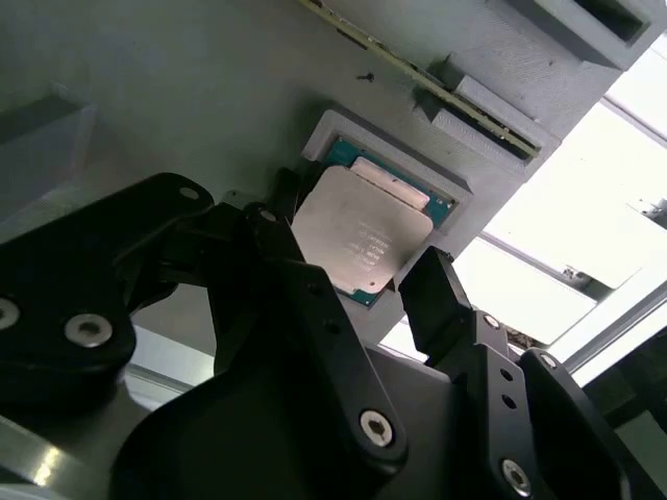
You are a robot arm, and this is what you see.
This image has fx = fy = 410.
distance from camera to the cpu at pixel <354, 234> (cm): 14.5
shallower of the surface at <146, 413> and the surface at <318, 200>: surface at <146, 413>
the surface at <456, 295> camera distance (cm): 12.7
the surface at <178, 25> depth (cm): 12.5
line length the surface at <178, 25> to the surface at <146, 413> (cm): 11.3
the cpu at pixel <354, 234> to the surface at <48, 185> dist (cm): 10.5
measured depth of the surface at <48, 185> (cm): 13.7
